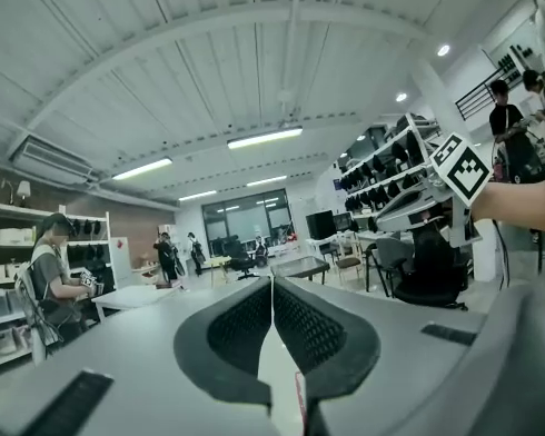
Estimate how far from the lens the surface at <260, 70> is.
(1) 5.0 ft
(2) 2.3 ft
(1) 5.0 ft
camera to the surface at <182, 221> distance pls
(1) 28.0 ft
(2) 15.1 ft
(2) 15.1 ft
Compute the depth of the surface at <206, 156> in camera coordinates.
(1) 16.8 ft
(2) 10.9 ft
(2) 10.9 ft
